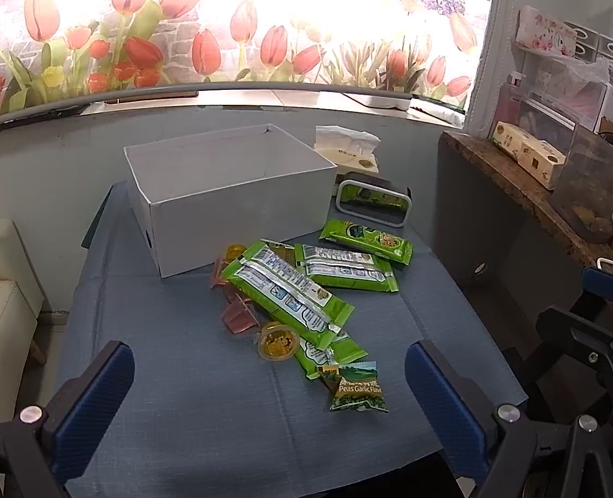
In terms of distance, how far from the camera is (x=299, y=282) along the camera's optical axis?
0.39 m

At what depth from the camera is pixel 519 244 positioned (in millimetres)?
1305

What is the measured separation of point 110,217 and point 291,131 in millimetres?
457

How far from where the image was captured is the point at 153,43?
20.05 inches

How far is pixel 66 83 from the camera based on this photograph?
18.79 inches

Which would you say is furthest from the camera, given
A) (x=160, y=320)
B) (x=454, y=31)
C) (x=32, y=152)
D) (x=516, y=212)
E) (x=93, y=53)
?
(x=516, y=212)

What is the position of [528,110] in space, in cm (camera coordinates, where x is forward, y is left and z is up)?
(79.5, -71.4, 42.7)

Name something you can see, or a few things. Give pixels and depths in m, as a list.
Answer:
- table [182, 423]: 0.277 m
- small pea packet [357, 393]: 0.308 m
- open white box [225, 199]: 0.410 m
- cluttered wooden counter [542, 200]: 0.596 m
- orange jelly cup [279, 343]: 0.351 m

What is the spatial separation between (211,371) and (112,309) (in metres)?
0.16

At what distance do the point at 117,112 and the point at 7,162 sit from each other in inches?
13.41

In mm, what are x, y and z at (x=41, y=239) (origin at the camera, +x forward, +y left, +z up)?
(713, 748, 25)

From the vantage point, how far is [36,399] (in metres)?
0.68

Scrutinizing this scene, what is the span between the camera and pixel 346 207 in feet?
2.01

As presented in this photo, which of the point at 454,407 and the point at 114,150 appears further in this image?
the point at 114,150

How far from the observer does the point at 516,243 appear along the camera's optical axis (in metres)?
1.32

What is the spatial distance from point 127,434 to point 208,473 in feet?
0.30

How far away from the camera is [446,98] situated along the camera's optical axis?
32.50 inches

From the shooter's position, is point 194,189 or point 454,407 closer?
point 454,407
